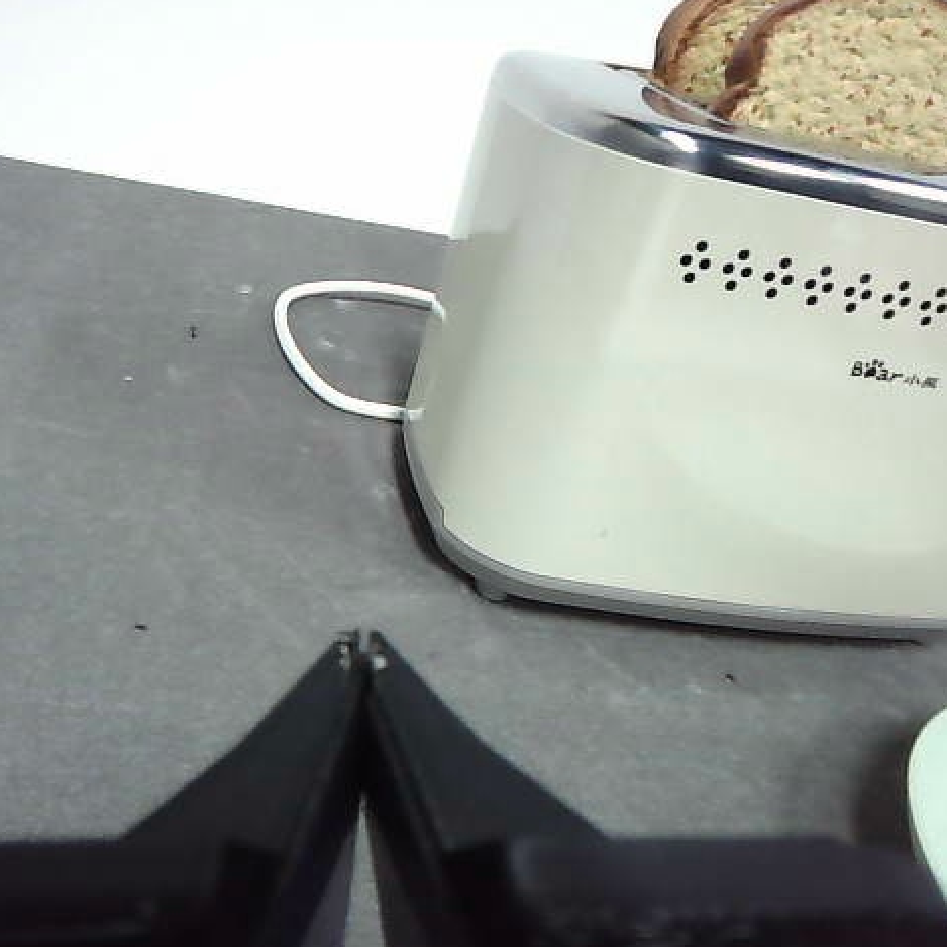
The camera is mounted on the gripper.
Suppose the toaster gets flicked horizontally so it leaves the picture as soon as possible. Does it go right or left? Right
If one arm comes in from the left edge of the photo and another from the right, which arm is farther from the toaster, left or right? Left
